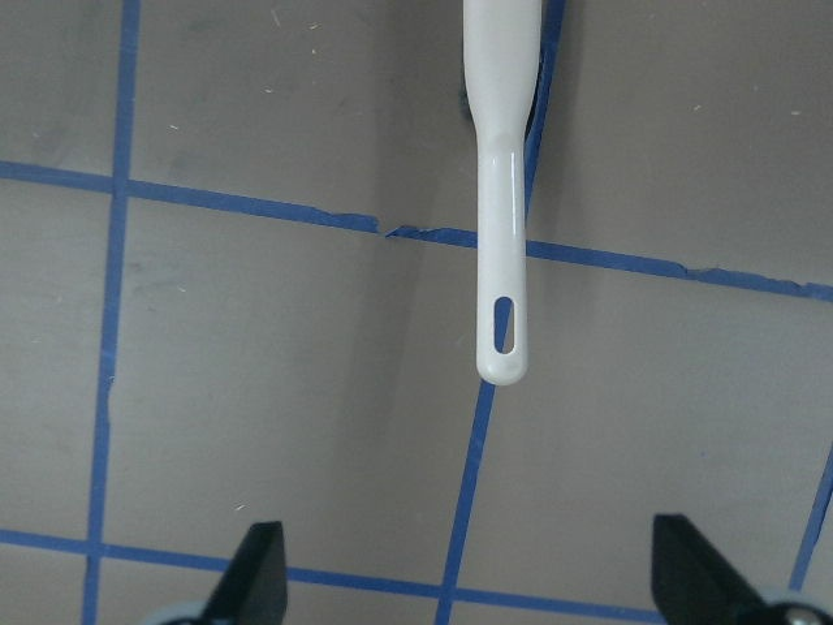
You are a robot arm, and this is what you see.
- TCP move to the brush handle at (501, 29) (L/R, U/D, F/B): 3 centimetres right, then 18 centimetres up, then 15 centimetres forward
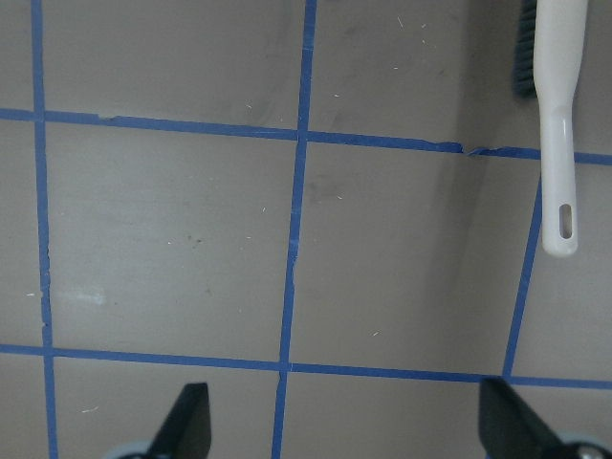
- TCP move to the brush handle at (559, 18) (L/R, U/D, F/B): 19 centimetres right, then 21 centimetres up, then 21 centimetres forward
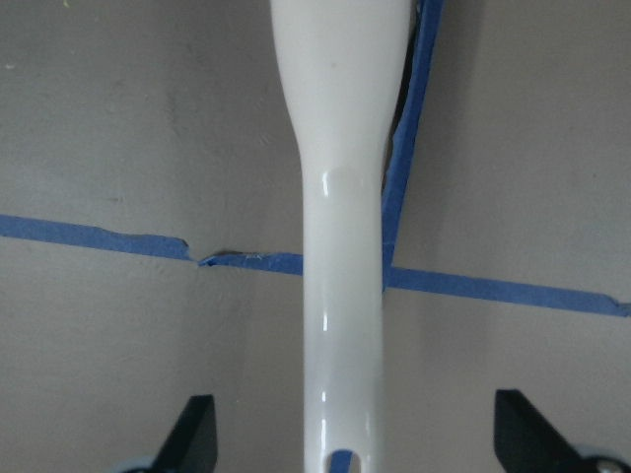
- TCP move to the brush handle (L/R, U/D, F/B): 1 centimetre left, then 11 centimetres up, then 3 centimetres back
